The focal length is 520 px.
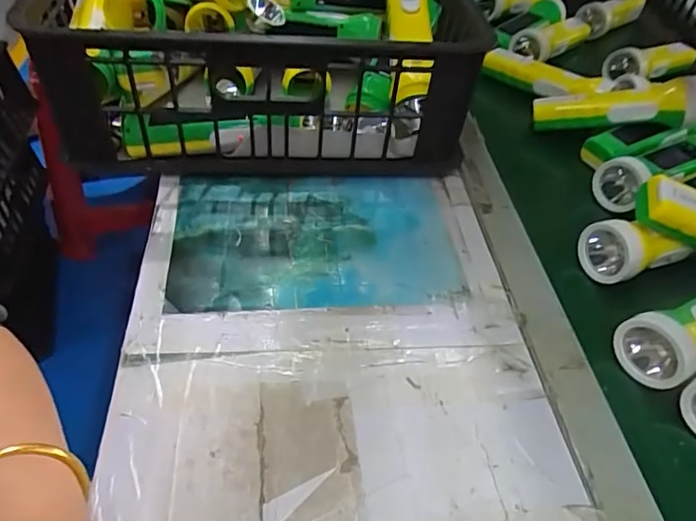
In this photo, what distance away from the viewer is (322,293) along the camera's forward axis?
0.418 metres

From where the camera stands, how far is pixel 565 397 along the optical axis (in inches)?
14.85

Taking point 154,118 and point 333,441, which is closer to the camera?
point 333,441

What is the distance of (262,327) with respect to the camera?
15.37 inches

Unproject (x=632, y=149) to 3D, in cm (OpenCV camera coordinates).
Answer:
(30.9, -12.1, 57.0)

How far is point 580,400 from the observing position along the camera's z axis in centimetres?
37.6

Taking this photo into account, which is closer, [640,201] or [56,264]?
[640,201]

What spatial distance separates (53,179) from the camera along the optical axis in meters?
1.183

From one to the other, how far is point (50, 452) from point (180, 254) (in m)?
0.217

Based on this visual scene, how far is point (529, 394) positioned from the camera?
37.6 centimetres

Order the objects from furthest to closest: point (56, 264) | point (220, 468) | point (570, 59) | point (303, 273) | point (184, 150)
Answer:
1. point (56, 264)
2. point (570, 59)
3. point (184, 150)
4. point (303, 273)
5. point (220, 468)

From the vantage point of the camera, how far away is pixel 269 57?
0.429 meters

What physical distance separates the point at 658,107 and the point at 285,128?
1.349 feet

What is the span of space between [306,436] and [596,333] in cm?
33.7

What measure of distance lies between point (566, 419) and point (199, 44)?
0.397 metres

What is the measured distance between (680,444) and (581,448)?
11.6 centimetres

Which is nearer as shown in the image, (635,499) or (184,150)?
(635,499)

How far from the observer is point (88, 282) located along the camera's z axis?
140.1 centimetres

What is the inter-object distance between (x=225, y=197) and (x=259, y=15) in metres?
0.208

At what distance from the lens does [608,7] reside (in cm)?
84.0

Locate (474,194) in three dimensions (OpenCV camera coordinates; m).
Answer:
(0.127, -0.066, 0.525)

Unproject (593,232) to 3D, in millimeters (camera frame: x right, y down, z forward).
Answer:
(216, -25, 461)

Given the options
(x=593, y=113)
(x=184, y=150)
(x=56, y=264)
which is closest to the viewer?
(x=184, y=150)
